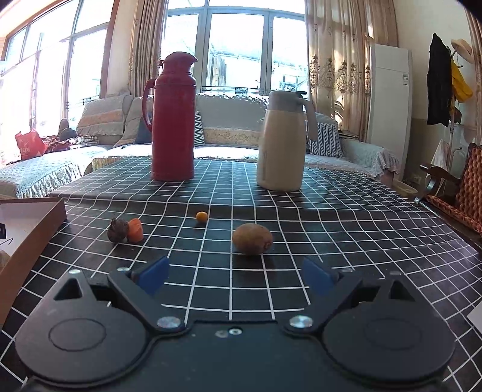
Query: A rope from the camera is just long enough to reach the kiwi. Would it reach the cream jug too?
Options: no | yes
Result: no
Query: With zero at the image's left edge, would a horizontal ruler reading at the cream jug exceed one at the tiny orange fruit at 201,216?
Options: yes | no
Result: yes
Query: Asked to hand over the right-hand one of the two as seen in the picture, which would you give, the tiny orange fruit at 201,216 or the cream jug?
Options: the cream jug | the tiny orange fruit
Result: the cream jug
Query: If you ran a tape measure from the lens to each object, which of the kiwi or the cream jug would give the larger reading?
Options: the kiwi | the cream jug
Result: the cream jug
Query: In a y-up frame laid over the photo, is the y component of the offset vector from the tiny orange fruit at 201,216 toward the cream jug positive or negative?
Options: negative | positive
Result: positive
